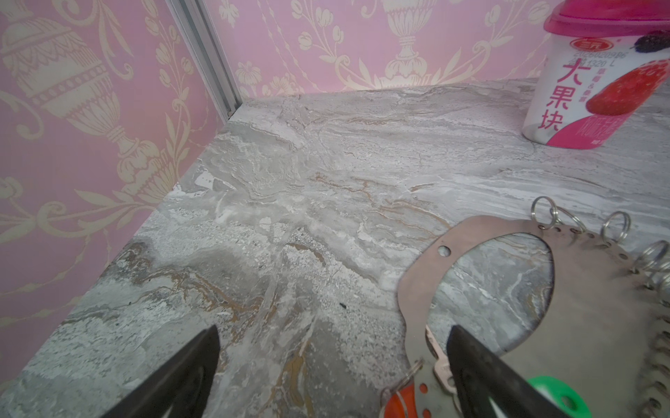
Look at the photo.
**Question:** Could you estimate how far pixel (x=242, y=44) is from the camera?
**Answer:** 39.6 cm

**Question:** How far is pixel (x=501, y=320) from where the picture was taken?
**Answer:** 13.9 cm

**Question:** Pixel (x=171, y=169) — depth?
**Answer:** 35.0 cm

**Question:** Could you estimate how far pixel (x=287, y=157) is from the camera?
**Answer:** 27.9 cm

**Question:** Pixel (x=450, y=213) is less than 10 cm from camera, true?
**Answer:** no

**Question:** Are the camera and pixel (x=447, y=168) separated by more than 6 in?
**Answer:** yes

